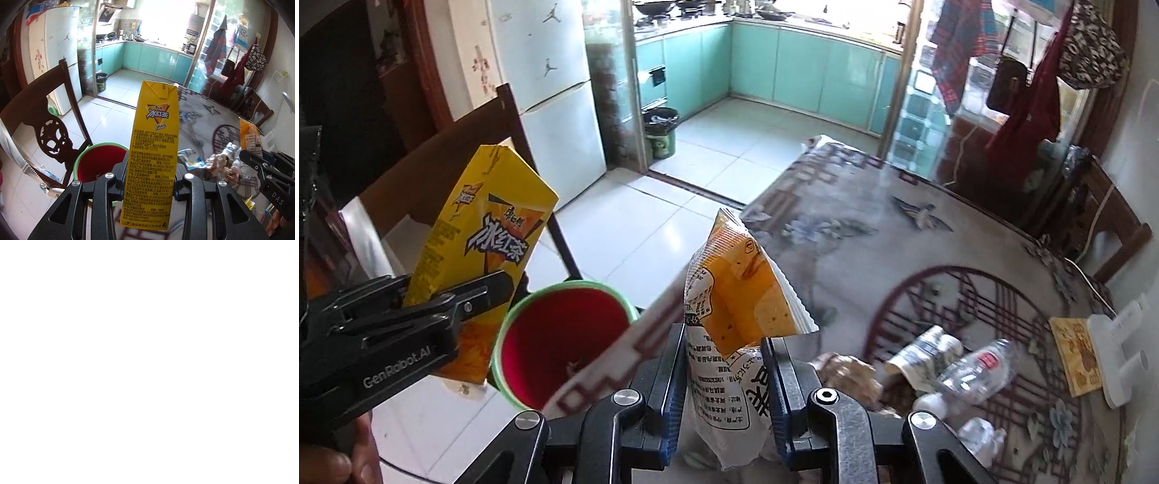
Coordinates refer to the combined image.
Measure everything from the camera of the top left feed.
> Work out how far the tall yellow iced-tea carton at x=154, y=153 is from the spot at pixel x=99, y=75.
~79 inches
> Report the depth value at the green-rimmed red plastic bucket at x=98, y=160.
~18 inches
> Range to the spot at pixel x=144, y=92?
~4 inches
